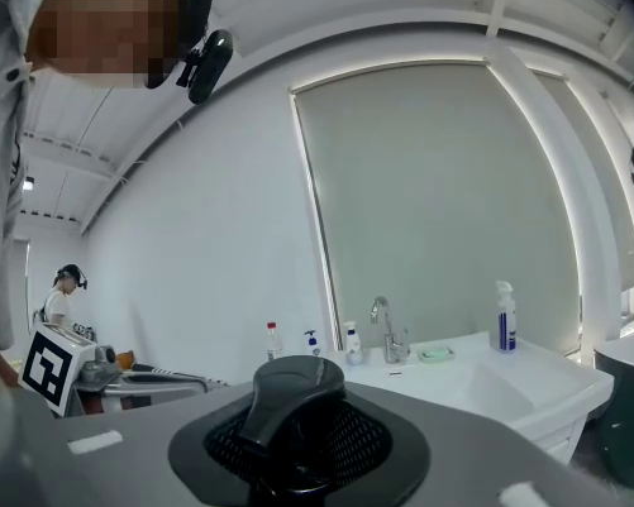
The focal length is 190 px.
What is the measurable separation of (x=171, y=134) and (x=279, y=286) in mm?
1822

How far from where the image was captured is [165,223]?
4.080ft

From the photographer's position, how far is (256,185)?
3.376 feet

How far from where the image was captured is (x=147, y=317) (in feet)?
3.987

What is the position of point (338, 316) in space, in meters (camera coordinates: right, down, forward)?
(0.116, 0.329, 0.962)

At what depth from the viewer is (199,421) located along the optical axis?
42 mm

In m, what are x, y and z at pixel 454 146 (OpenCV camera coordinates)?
(0.770, -0.619, 0.904)

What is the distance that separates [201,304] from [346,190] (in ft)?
3.565

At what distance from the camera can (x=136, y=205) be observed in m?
1.447

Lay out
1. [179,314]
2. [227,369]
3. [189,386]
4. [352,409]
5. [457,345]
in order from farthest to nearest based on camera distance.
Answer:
[179,314] > [227,369] > [457,345] > [189,386] > [352,409]

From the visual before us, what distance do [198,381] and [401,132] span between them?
134.4 centimetres

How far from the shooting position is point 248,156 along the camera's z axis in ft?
3.547

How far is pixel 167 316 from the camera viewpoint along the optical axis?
44.49 inches

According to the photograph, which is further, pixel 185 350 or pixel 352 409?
pixel 185 350

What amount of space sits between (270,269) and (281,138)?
2.493 feet

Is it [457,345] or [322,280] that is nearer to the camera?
[457,345]

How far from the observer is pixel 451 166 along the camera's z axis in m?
0.899

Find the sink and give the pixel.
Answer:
(492,391)
